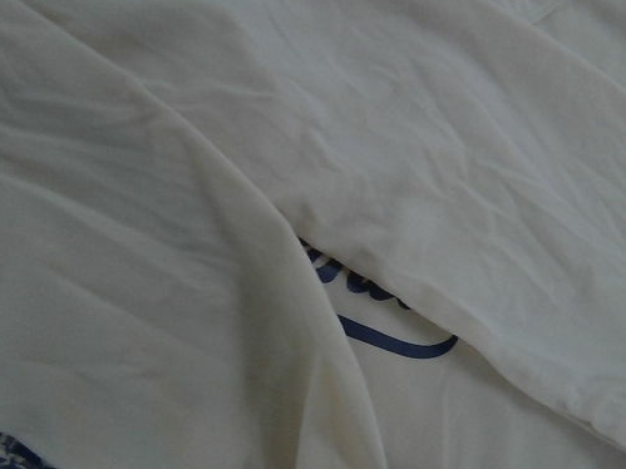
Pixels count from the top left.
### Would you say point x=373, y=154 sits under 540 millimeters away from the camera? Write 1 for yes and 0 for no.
1

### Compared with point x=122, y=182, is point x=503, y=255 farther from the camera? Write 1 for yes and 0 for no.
1

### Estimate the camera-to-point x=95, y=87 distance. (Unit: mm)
I'd say 198 millimeters.

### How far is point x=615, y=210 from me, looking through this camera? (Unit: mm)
Close to 242 millimeters.

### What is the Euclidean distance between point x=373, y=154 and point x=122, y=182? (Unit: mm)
~90 millimeters

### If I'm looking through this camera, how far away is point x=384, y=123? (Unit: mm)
Approximately 224 millimeters.

